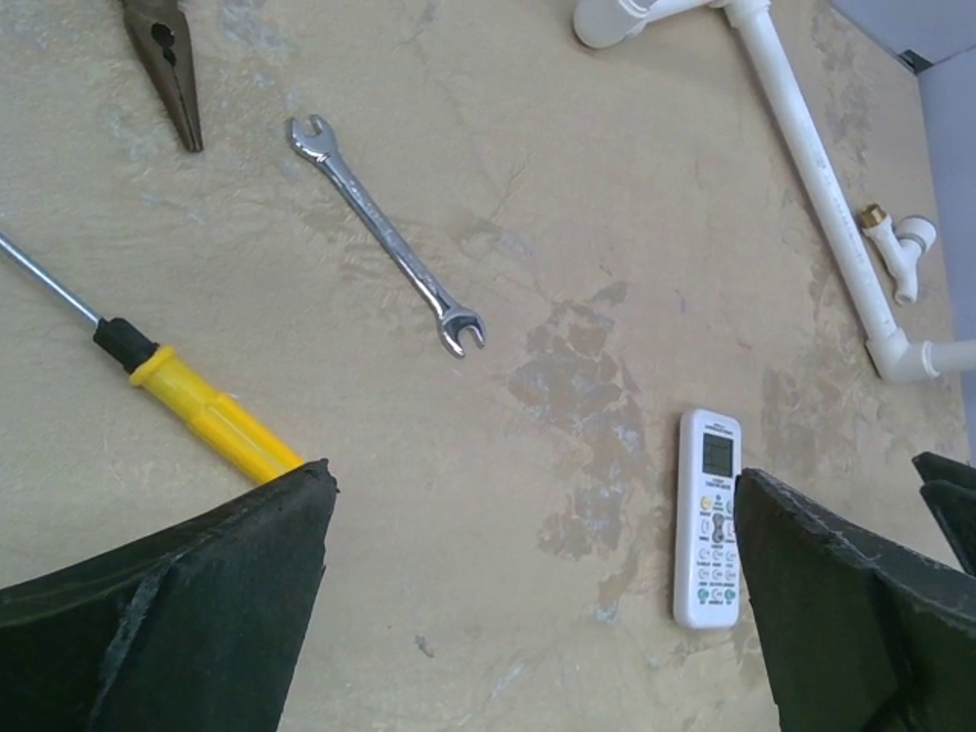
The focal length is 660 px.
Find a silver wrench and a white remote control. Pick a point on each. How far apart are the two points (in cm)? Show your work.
Silver wrench: at (314, 145), depth ≈ 29.9 cm
White remote control: at (705, 587), depth ≈ 39.0 cm
Gap in the image plane ≈ 30.5 cm
Depth gap = 39.0 - 29.9 = 9.1 cm
Total distance = sqrt(gap in the image plane^2 + depth gap^2) = sqrt(30.5^2 + 9.1^2) = 31.8 cm
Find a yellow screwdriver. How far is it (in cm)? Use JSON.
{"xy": [215, 418], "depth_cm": 24.3}
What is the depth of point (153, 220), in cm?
25.6
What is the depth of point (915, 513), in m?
0.624
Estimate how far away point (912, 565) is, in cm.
9.2
